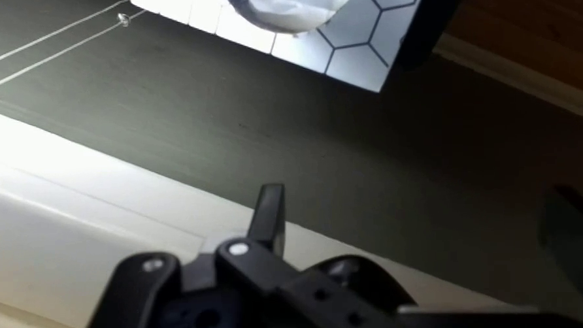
the surface at (533, 67) z-depth: 0.973 m
the surface at (246, 144) range from camera: 0.357 m
d(the surface at (533, 67), the surface at (246, 144)): 0.840 m
